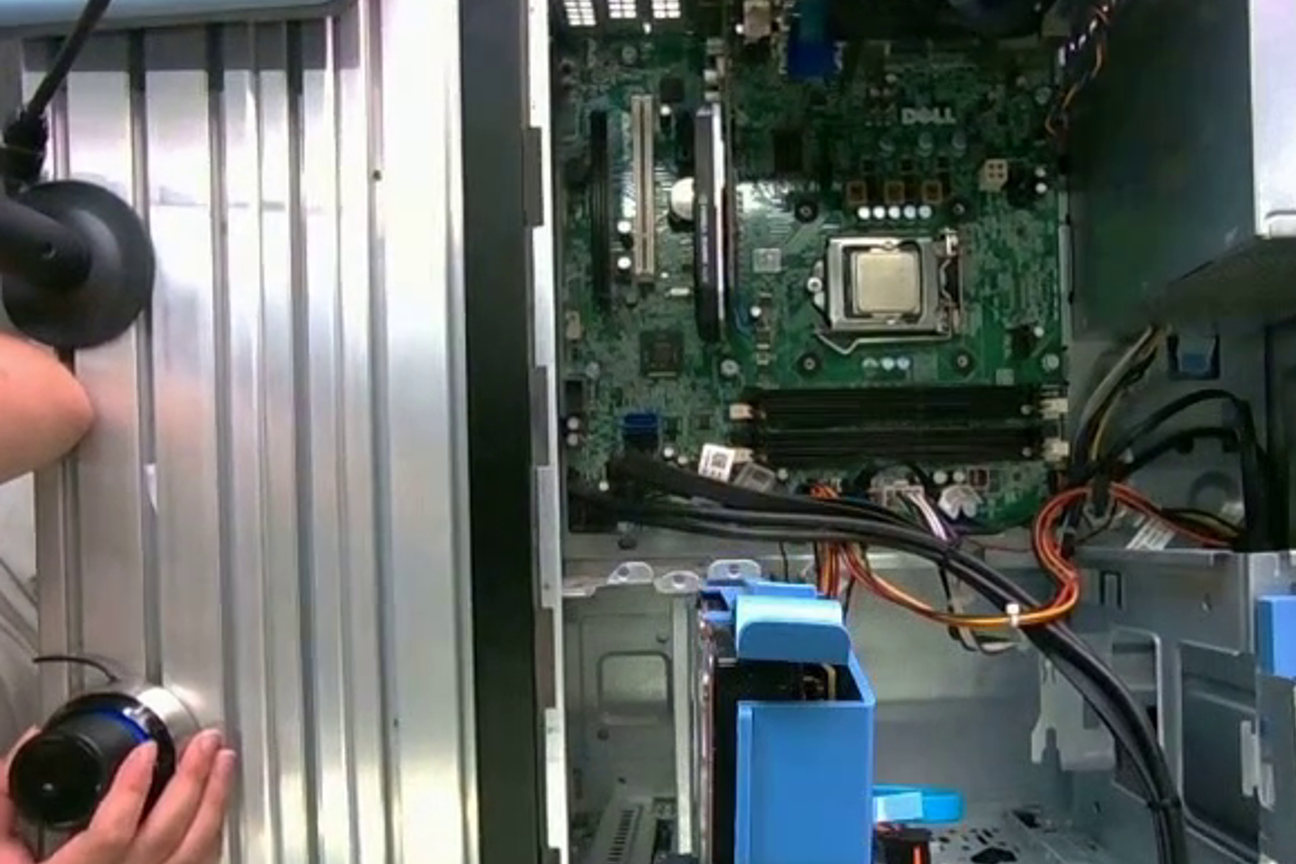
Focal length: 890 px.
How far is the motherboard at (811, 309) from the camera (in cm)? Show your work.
True span ≈ 20.6 cm
Edges: (807, 47), (814, 481)
Span in the image = √((814 - 807)² + (481 - 47)²) = 434 px
Depth = focal length × true span / span in the image = 890 × 20.6 / 434 = 42.2 cm
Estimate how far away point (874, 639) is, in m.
0.45
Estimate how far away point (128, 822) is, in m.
0.39
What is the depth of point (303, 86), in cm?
44.3
